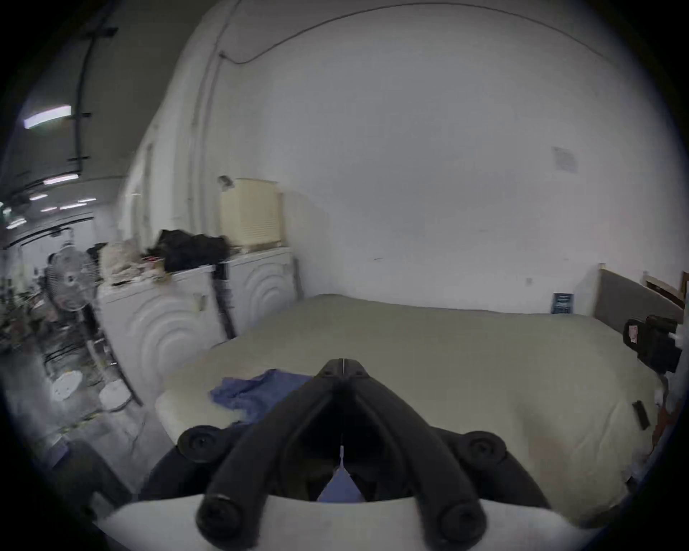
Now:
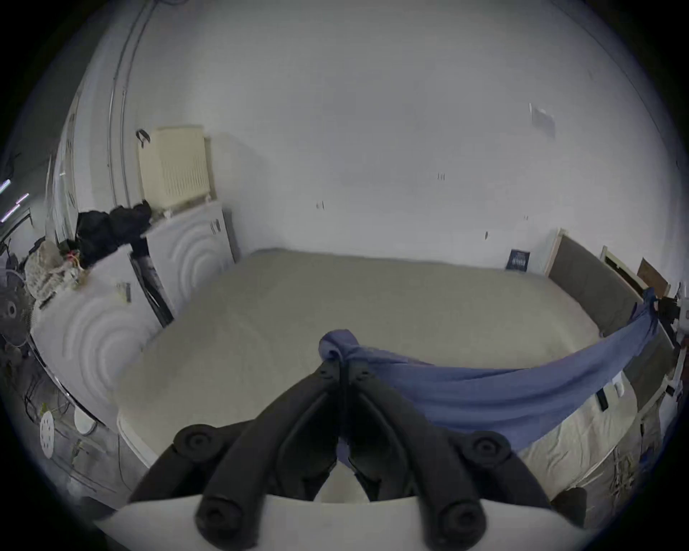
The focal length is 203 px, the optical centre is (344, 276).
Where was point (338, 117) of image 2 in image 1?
[392, 181]
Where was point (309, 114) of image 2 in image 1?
[368, 179]
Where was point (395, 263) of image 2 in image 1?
[444, 311]
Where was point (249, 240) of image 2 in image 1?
[313, 285]
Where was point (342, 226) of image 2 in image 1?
[397, 278]
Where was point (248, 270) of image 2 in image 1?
[311, 309]
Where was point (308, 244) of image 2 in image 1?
[366, 293]
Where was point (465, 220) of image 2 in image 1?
[507, 268]
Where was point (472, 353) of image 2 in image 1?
[509, 382]
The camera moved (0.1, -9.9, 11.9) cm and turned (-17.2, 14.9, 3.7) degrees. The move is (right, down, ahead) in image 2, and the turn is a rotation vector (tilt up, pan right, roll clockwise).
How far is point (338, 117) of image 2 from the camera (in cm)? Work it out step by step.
Same point in image 1: (392, 181)
Lens distortion: too large to triangulate
Depth by eye ~ 82.4 cm
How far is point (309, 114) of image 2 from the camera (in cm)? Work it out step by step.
Same point in image 1: (368, 179)
Lens distortion: too large to triangulate
Depth by eye ~ 83.0 cm
